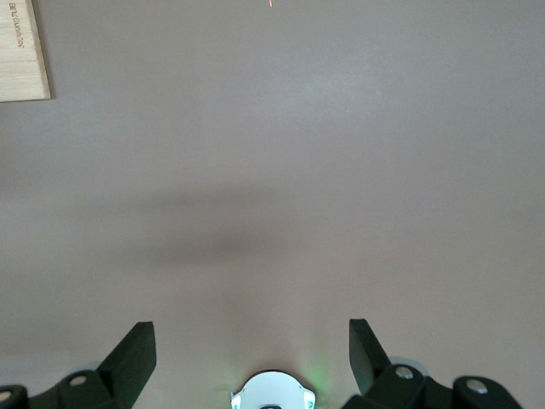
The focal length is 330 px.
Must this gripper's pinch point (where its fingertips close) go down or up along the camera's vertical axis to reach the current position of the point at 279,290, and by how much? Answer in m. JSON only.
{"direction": "down", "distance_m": 0.120}

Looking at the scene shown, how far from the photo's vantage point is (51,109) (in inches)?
24.55

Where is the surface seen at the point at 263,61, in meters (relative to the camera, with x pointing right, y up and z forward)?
(-0.020, 0.262, 0.597)

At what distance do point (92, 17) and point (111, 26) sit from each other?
37 mm

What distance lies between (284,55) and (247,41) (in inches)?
2.84

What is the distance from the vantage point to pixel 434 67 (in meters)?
0.593

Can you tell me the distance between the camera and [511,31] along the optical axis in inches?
22.71

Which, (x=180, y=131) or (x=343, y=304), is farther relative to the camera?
(x=343, y=304)

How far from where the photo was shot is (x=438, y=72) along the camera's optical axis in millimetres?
595

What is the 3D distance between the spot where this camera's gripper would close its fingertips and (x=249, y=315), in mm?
577

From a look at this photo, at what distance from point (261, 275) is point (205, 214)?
0.173m

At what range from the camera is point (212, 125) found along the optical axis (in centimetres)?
62.4

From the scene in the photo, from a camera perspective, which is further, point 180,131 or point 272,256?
point 272,256

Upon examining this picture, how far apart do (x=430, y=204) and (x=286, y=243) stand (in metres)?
0.295

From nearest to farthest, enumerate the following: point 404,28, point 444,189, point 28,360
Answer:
1. point 404,28
2. point 444,189
3. point 28,360

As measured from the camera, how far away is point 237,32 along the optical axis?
1.929ft

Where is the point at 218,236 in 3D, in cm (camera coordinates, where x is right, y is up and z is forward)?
(-11.4, -6.2, 67.2)

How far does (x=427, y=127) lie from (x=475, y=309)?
0.402 metres

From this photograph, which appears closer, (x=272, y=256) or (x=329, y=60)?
(x=329, y=60)

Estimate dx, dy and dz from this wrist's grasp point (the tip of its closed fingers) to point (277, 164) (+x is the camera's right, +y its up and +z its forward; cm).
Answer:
(1.6, 14.0, 47.4)

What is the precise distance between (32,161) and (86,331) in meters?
0.383

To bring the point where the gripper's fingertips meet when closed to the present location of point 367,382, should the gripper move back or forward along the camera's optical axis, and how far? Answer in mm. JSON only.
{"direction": "back", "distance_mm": 42}

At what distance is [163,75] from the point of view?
606 millimetres

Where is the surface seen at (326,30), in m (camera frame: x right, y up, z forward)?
(0.093, 0.313, 0.584)

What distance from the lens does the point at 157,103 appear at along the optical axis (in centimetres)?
61.8

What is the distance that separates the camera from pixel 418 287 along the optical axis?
0.687 m

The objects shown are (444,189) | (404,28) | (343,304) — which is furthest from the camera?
(343,304)
